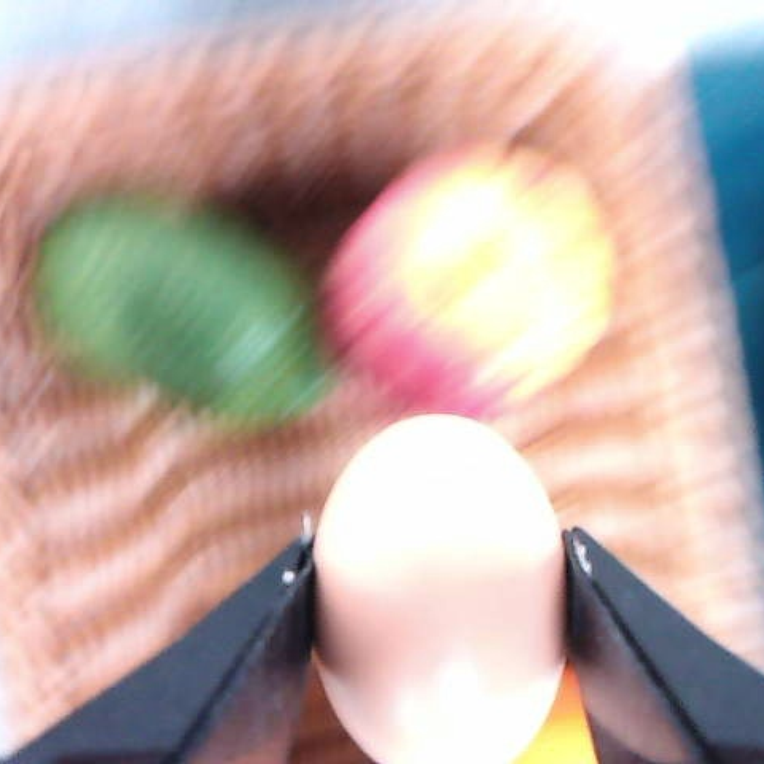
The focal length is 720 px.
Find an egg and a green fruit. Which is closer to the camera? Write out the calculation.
Egg: pixel (438, 553), depth ≈ 10.7 cm
Green fruit: pixel (163, 293), depth ≈ 19.1 cm
Comparison: 10.7 < 19.1
Answer: egg
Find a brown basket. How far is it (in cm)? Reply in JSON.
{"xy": [120, 516], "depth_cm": 23.3}
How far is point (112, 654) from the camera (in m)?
0.22
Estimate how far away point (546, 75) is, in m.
0.20
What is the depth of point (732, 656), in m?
0.09
